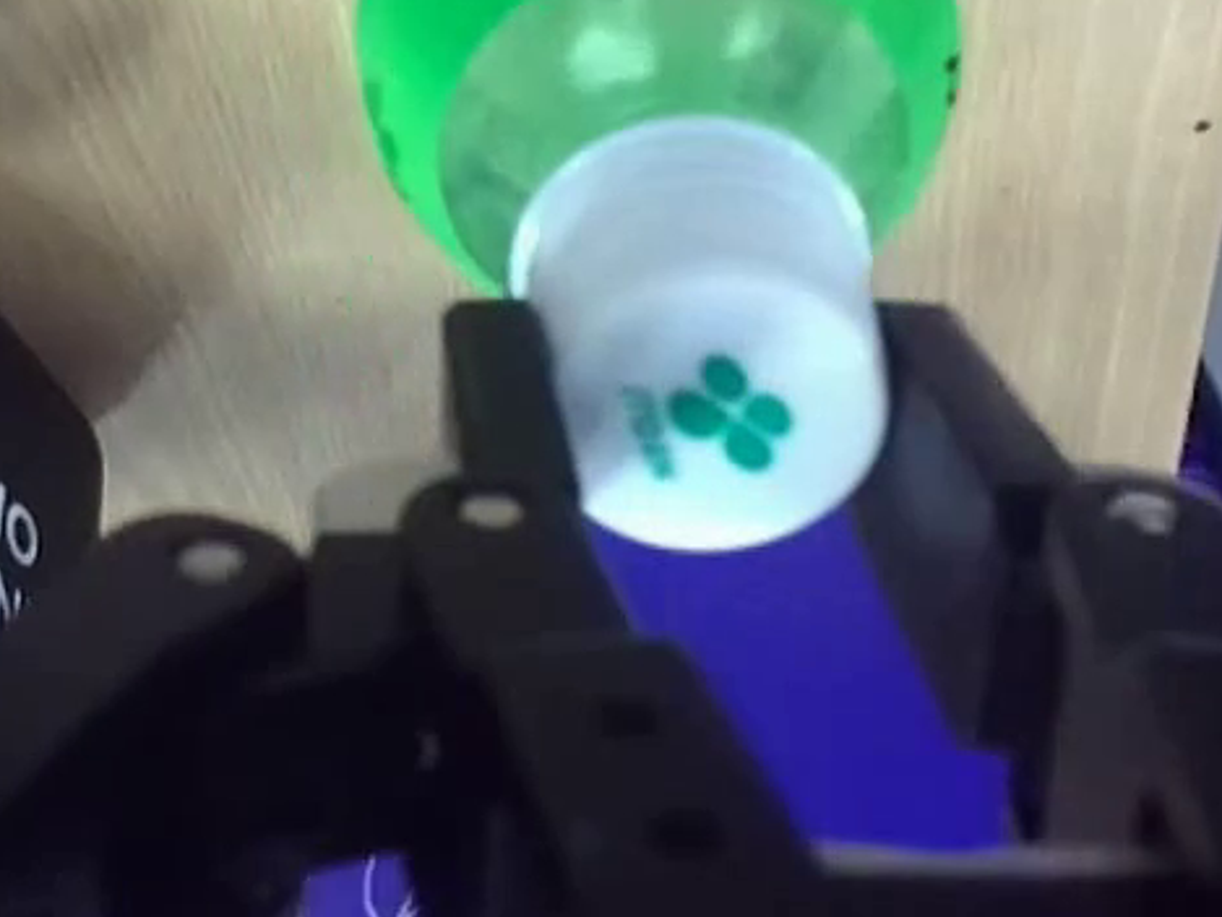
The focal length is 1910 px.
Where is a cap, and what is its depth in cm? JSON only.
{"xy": [691, 240], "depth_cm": 15.9}
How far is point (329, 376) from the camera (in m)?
0.651
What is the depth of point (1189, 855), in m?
0.095
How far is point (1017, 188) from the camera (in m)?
0.607
